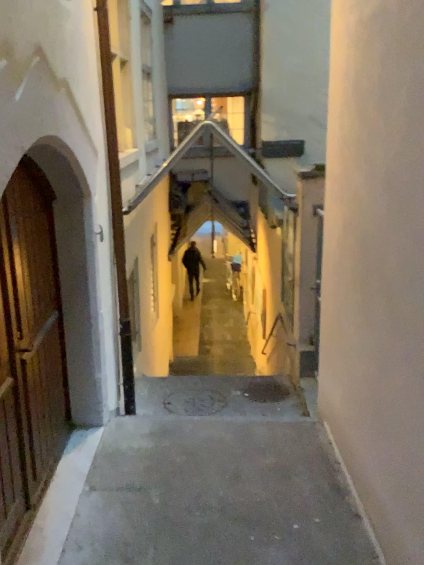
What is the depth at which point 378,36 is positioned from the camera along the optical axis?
3.22 meters

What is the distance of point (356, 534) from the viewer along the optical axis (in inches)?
140

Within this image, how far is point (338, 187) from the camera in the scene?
432cm

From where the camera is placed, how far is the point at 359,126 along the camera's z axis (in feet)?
12.0

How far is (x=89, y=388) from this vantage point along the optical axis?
4.88 metres

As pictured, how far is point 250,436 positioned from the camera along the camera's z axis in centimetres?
475

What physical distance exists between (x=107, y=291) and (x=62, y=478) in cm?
148

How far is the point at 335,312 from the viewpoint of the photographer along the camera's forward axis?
4525 mm

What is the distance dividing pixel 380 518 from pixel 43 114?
8.84ft

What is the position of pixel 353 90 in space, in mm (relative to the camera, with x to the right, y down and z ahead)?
(828, -1122, 3784)

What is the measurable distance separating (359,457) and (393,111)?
1.99 m

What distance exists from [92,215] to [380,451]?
2.59m

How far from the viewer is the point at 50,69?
11.2 feet

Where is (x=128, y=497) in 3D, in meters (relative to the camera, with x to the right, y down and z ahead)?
(-0.51, 1.33, 3.91)

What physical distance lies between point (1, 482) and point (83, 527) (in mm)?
627

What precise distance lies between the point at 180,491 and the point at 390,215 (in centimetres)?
214

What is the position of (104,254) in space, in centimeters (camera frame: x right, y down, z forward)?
(-83, -22, 490)

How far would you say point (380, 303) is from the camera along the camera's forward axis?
3.25 metres

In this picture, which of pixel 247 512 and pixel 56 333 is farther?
pixel 56 333
